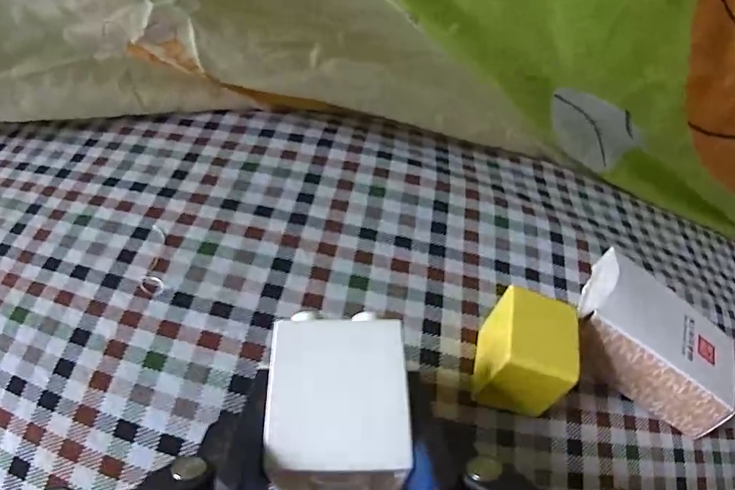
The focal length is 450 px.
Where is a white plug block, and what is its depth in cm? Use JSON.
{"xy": [337, 407], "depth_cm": 9.4}
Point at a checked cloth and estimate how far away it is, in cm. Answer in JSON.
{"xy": [20, 284], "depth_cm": 13.6}
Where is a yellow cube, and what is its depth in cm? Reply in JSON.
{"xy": [527, 350], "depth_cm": 11.8}
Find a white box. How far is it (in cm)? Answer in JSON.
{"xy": [662, 347], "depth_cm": 12.9}
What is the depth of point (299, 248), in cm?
16.6
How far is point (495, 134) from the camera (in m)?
0.212
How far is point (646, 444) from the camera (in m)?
0.130
